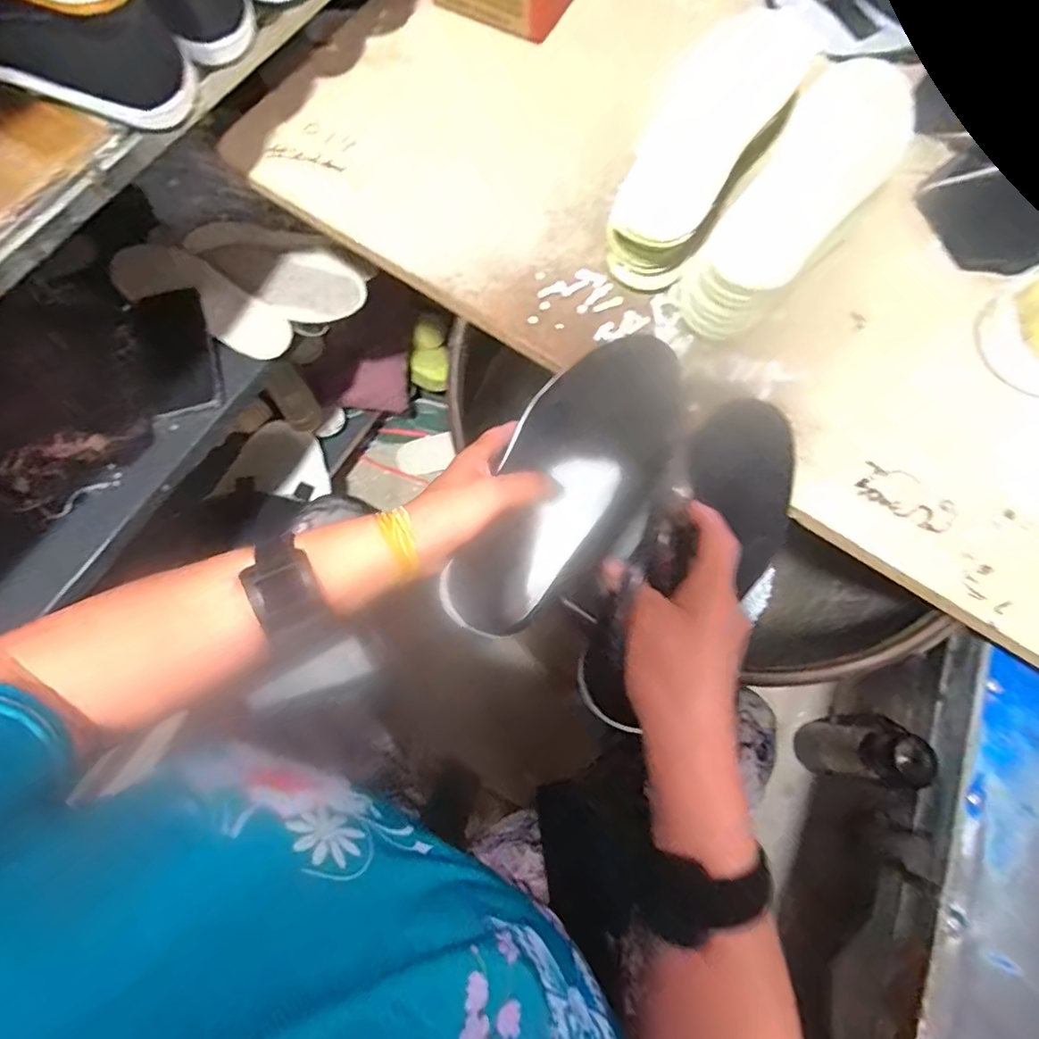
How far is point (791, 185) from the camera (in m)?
0.440
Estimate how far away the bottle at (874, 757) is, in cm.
84.7
